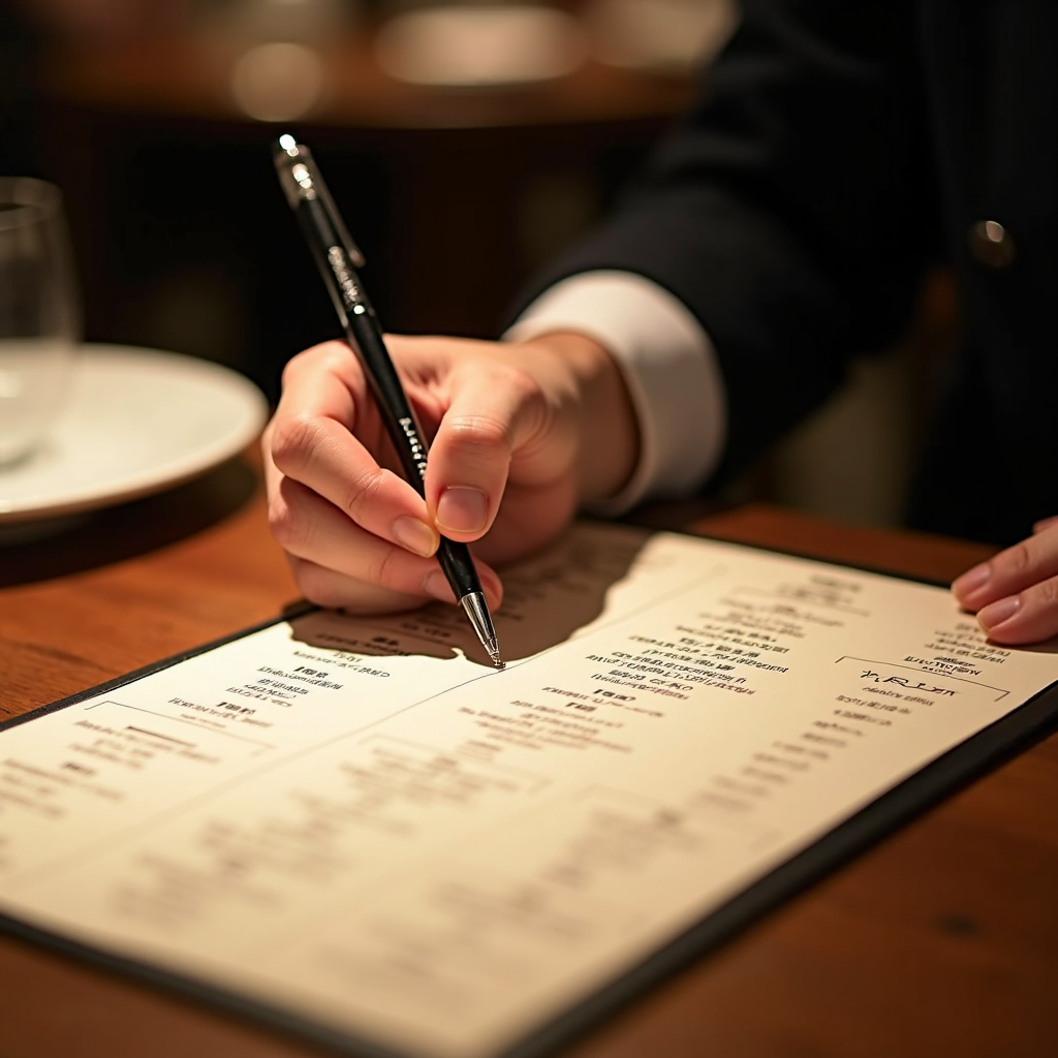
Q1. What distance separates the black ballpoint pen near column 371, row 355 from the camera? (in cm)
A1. 47.4 cm, roughly.

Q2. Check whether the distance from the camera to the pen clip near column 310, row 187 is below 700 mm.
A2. yes

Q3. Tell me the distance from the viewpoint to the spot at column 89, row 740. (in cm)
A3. That's 40.3 cm.

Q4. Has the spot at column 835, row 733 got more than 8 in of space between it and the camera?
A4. yes

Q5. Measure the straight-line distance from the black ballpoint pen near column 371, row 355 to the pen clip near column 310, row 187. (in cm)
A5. Close to 5.0 cm.

